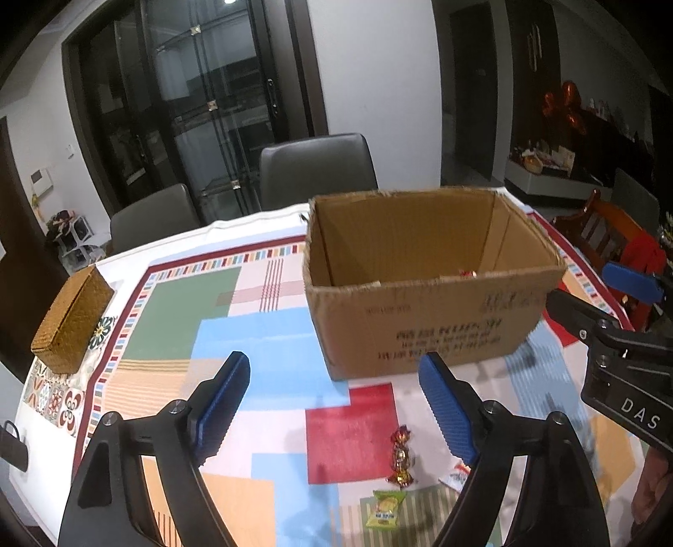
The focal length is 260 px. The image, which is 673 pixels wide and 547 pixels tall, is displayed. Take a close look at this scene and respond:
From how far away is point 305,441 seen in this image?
0.235m

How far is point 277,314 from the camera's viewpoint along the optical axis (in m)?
0.370

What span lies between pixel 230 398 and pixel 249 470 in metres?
0.205

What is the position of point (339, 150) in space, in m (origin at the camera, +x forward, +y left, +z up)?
(0.770, -0.020, 0.446)

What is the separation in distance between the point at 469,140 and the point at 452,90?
747mm

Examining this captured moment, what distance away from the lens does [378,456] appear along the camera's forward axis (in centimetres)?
21.5

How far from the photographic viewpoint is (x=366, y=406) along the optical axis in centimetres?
25.6

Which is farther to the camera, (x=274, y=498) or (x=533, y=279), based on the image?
(x=274, y=498)

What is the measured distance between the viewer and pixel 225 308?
39.5 cm

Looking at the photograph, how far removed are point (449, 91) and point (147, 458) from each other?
3.893 meters

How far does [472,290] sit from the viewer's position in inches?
6.80

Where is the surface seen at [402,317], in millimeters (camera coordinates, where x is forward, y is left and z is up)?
(195, -53, -24)

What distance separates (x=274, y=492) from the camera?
0.195 m

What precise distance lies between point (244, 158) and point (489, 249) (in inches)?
55.07

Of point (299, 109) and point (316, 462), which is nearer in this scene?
point (316, 462)

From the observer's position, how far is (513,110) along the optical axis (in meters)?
1.492

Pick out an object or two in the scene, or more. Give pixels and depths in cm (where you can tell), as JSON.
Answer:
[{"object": "green-yellow packet", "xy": [385, 509]}, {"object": "open cardboard box", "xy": [421, 320], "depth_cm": 19.8}, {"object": "red-gold candy", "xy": [401, 457], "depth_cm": 19.6}, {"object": "woven straw box", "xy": [72, 320]}]

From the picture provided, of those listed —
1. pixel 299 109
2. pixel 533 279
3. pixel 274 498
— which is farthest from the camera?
pixel 299 109
